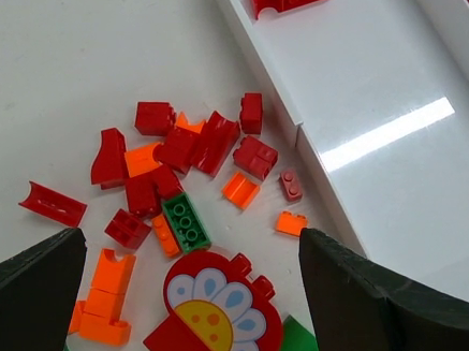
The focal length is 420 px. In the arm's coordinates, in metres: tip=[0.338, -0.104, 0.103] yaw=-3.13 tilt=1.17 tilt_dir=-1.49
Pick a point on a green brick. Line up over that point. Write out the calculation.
Green brick: at (186, 220)
Spot straight below the gripper: (210, 255)
Offset right in the picture ≈ -0.019 m
Offset up in the picture ≈ 0.023 m
Picture right, in the arm's axes = (cos(yaw), sin(yaw)) = (cos(-3.13), sin(-3.13)) = (-1.000, -0.012)
Picture up, in the arm's axes = (-sin(yaw), cos(yaw)) = (0.012, -1.000)
Move = offset right · picture right + offset up · picture up = -0.019 · (-1.000, -0.012) + 0.023 · (0.012, -1.000) = (0.019, -0.023) m
Goal = tip + move = (0.338, -0.104) + (0.019, -0.023) = (0.357, -0.127) m
Length of the move = √(0.019² + (-0.023)²) = 0.030 m
Already lined up (within 0.02 m)? 0.030 ≥ 0.02, so no
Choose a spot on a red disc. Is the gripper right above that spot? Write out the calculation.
Red disc: at (219, 317)
Spot straight below the gripper: (210, 255)
Offset right in the picture ≈ 0.003 m
Offset up in the picture ≈ -0.029 m
Picture right, in the arm's axes = (cos(yaw), sin(yaw)) = (cos(-3.13), sin(-3.13)) = (-1.000, -0.012)
Picture up, in the arm's axes = (-sin(yaw), cos(yaw)) = (0.012, -1.000)
Move = offset right · picture right + offset up · picture up = 0.003 · (-1.000, -0.012) + (-0.029) · (0.012, -1.000) = (-0.003, 0.029) m
Goal = tip + move = (0.338, -0.104) + (-0.003, 0.029) = (0.335, -0.075) m
Length of the move = √((-0.003)² + 0.029²) = 0.029 m
Lined up (within 0.02 m)? 0.029 ≥ 0.02, so no
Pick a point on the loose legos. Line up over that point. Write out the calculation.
Loose legos: at (179, 170)
Spot straight below the gripper: (210, 255)
Offset right in the picture ≈ -0.021 m
Offset up in the picture ≈ 0.052 m
Picture right, in the arm's axes = (cos(yaw), sin(yaw)) = (cos(-3.13), sin(-3.13)) = (-1.000, -0.012)
Picture up, in the arm's axes = (-sin(yaw), cos(yaw)) = (0.012, -1.000)
Move = offset right · picture right + offset up · picture up = -0.021 · (-1.000, -0.012) + 0.052 · (0.012, -1.000) = (0.022, -0.052) m
Goal = tip + move = (0.338, -0.104) + (0.022, -0.052) = (0.360, -0.156) m
Length of the move = √(0.022² + (-0.052)²) = 0.056 m
Already lined up (within 0.02 m)? 0.056 ≥ 0.02, so no
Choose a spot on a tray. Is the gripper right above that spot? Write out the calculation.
Tray: at (287, 123)
Spot straight below the gripper: (210, 255)
Offset right in the picture ≈ 0.040 m
Offset up in the picture ≈ 0.069 m
Picture right, in the arm's axes = (cos(yaw), sin(yaw)) = (cos(-3.13), sin(-3.13)) = (-1.000, -0.012)
Picture up, in the arm's axes = (-sin(yaw), cos(yaw)) = (0.012, -1.000)
Move = offset right · picture right + offset up · picture up = 0.040 · (-1.000, -0.012) + 0.069 · (0.012, -1.000) = (-0.039, -0.069) m
Goal = tip + move = (0.338, -0.104) + (-0.039, -0.069) = (0.299, -0.173) m
Length of the move = √((-0.039)² + (-0.069)²) = 0.079 m
Lined up (within 0.02 m)? 0.079 ≥ 0.02, so no
